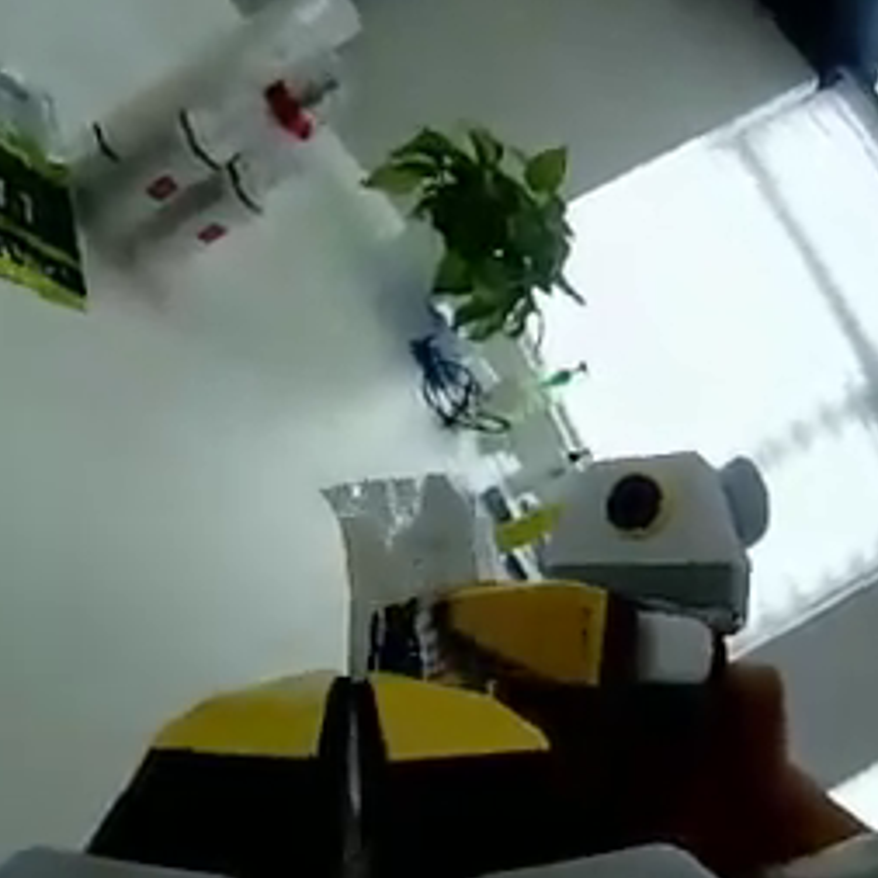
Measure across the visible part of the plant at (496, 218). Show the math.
True size ≈ 32.6 cm
Edges: (445, 133), (542, 293)
Size in the image = √((542 − 445)² + (293 − 133)²) = 187 px
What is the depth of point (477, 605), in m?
0.16
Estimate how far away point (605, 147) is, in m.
2.62
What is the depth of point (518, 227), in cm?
114.6
